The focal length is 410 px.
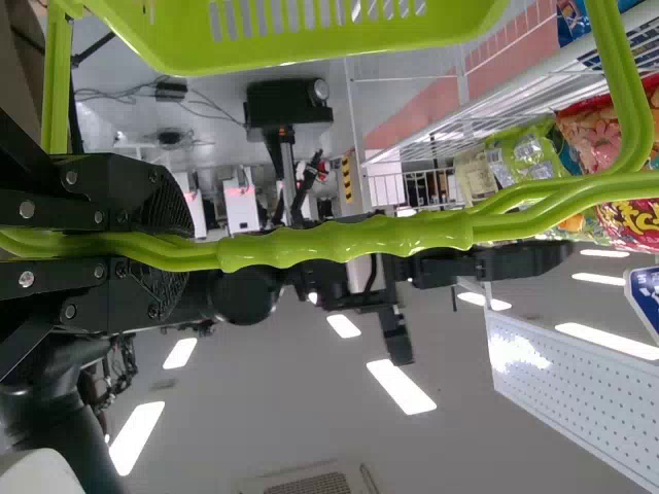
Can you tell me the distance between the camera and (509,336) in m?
0.796

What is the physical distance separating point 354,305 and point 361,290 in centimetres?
1.9

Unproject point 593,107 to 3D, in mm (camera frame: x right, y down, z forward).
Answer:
(301, -154, 455)

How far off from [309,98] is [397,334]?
8.135 ft

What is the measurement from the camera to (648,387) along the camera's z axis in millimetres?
523

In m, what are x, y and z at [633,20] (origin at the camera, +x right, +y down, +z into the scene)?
(0.181, -0.132, 0.238)

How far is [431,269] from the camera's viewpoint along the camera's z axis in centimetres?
40.3

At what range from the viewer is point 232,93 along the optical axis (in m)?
2.762

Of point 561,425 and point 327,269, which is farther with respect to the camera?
point 561,425

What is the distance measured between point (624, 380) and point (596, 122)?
0.360 metres

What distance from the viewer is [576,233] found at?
60.1cm

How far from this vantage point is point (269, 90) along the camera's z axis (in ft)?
8.448

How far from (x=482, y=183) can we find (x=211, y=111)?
2.817 m

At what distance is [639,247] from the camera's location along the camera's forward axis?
49.2cm

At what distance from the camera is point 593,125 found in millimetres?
454

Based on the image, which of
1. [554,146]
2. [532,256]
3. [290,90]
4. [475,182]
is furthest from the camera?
[290,90]

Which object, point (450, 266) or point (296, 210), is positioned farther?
point (296, 210)
